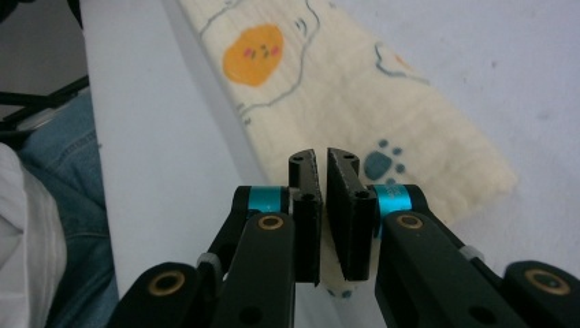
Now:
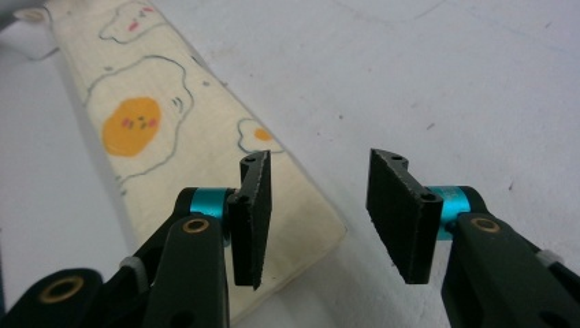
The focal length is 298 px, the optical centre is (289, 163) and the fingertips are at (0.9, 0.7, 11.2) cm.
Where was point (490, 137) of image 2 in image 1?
out of view
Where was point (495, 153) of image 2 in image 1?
out of view
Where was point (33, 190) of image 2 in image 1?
[133, 112]
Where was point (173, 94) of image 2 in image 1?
[295, 18]
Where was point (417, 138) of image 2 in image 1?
out of view
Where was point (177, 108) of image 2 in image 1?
[300, 32]
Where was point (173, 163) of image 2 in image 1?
[300, 92]
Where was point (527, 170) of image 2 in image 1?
out of view
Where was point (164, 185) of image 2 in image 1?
[293, 117]
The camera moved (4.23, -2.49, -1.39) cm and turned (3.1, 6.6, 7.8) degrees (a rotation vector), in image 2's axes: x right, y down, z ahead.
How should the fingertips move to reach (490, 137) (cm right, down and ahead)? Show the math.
Match in image 1: out of view, so can't triangulate
Depth by eye ≈ 13.1 cm
Right of the camera = (x − centre x) × depth / focal length = (490 − 289) × 13.1 / 298 = 8.8 cm
Down from the camera = (y − centre y) × depth / focal length = (137 − 163) × 13.1 / 298 = -1.1 cm
Offset = (right, down, depth) − fingertips = (8.8, -1.1, 13.1) − (0.9, 0.7, 11.2) = (7.9, -1.8, 1.9) cm
Between the fingers? no
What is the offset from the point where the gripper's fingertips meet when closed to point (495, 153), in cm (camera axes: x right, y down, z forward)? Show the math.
Match in image 1: out of view, so can't triangulate
Depth by eye ≈ 12.8 cm
Right of the camera = (x − centre x) × depth / focal length = (495 − 289) × 12.8 / 298 = 8.8 cm
Down from the camera = (y − centre y) × depth / focal length = (153 − 163) × 12.8 / 298 = -0.4 cm
Offset = (right, down, depth) − fingertips = (8.8, -0.4, 12.8) − (0.9, 0.7, 11.2) = (7.9, -1.1, 1.6) cm
Between the fingers? no
